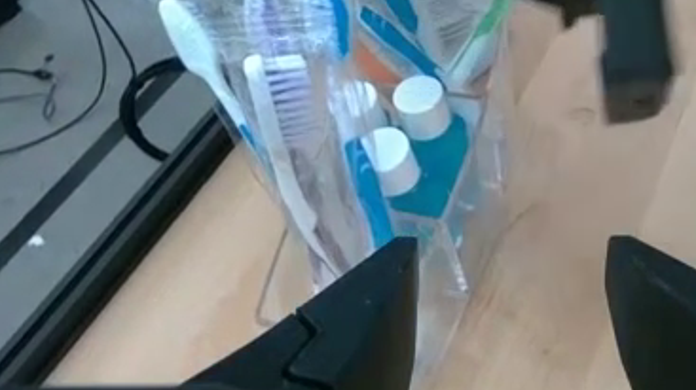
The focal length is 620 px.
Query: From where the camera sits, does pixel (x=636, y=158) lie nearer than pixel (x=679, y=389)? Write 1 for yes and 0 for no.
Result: 0
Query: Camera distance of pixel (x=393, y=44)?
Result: Approximately 11.3 inches.
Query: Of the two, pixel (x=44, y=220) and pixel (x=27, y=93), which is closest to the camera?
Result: Pixel (x=44, y=220).
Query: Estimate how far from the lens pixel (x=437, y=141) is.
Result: Approximately 10.7 inches.
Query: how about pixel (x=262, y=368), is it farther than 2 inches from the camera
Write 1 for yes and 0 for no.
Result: 1
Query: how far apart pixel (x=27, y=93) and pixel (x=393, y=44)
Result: Approximately 79.5 inches.
